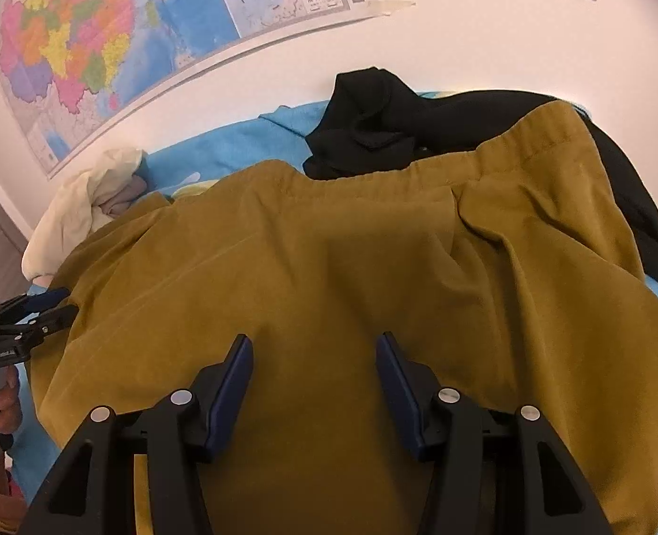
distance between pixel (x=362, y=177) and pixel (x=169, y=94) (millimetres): 336
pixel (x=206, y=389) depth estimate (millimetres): 76
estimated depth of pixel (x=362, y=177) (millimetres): 188
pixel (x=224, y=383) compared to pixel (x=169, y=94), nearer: pixel (x=224, y=383)
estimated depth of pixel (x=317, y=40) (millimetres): 239
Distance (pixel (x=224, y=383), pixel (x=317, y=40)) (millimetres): 318
